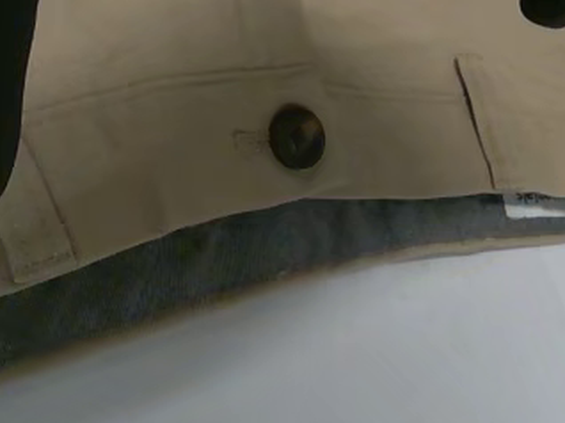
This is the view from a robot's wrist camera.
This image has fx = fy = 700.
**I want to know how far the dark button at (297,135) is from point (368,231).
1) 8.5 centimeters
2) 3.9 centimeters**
2)

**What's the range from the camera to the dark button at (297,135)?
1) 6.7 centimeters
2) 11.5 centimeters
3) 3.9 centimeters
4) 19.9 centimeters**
4)

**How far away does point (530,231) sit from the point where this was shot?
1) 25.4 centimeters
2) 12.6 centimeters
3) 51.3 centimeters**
1)

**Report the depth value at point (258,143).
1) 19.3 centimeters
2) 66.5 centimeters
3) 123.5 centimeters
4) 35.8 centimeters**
1)

